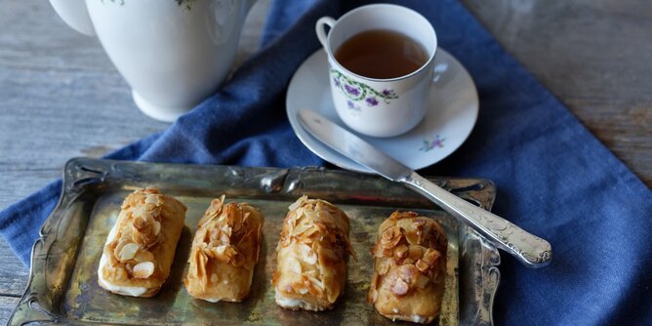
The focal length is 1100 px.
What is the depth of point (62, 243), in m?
0.747
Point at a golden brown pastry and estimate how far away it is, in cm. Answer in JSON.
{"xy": [311, 256], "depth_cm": 70.8}
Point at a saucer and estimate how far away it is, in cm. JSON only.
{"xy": [406, 145], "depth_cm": 80.9}
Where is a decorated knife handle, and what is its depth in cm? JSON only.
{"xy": [486, 223], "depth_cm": 72.7}
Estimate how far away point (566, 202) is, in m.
0.784
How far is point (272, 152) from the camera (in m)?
0.815
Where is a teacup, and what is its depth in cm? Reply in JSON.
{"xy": [378, 93], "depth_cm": 77.5}
